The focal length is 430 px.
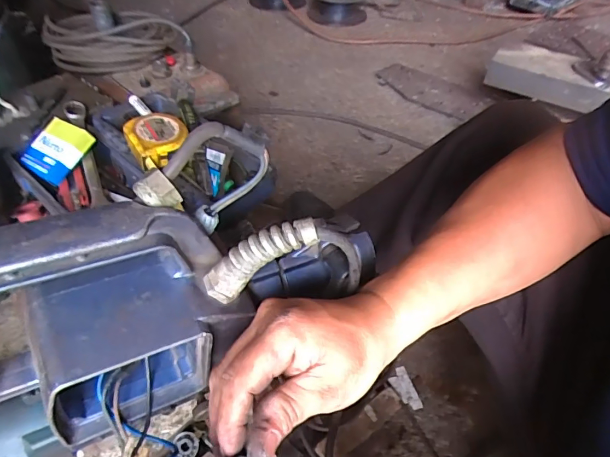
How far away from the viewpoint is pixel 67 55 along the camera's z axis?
31.56 inches

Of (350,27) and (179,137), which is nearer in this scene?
(179,137)

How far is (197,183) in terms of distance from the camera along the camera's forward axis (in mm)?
535

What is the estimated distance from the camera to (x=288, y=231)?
27.1cm

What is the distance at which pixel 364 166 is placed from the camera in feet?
3.821

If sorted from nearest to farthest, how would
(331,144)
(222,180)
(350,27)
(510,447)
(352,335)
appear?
(352,335), (222,180), (510,447), (331,144), (350,27)

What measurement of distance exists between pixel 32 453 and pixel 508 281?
380mm

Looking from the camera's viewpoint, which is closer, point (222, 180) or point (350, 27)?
point (222, 180)

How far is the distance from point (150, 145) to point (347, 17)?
1.472 metres

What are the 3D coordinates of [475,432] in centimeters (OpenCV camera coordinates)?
(28.2, 33.8, 71.5)

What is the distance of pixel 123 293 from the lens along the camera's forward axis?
0.270 metres

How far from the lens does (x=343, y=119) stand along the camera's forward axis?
1313 mm

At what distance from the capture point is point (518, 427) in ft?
2.353

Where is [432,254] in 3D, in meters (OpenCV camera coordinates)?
(0.094, 0.019, 0.318)

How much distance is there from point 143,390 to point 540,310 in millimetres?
367

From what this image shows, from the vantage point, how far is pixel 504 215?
0.329m

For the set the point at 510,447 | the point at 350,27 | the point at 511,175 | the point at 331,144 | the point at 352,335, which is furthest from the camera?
the point at 350,27

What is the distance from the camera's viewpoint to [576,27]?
1781 millimetres

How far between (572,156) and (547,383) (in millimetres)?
210

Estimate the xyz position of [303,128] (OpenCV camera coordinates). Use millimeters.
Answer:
(-3, -288, 1254)

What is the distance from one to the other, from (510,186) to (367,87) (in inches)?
46.88

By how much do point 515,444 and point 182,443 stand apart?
0.559m

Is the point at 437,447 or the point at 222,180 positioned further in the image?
the point at 437,447
